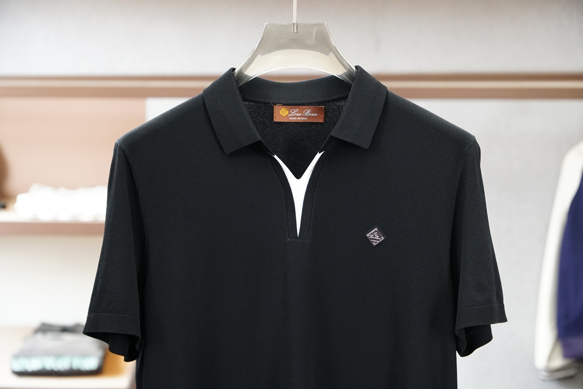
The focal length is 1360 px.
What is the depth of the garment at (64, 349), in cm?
407.1
